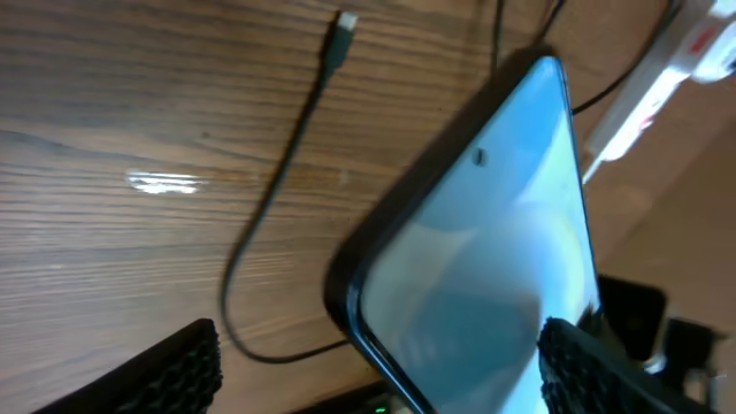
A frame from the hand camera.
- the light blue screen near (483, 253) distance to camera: 79 mm
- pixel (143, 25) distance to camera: 153 mm
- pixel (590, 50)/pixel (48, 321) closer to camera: Pixel (48, 321)
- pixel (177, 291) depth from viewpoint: 251 mm
